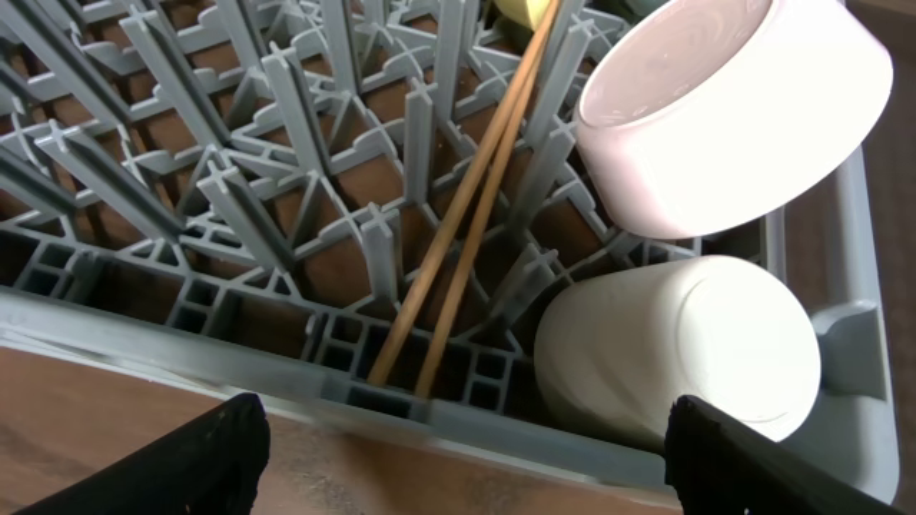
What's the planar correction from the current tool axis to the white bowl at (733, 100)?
Move 9.0 cm to the right and 5.2 cm up.
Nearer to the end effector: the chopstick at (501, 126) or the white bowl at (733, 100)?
Go with the white bowl.
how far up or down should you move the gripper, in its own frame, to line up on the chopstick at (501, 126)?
The up/down move of the end effector in its own frame that lines it up with the chopstick at (501, 126) is 3.0 cm up.
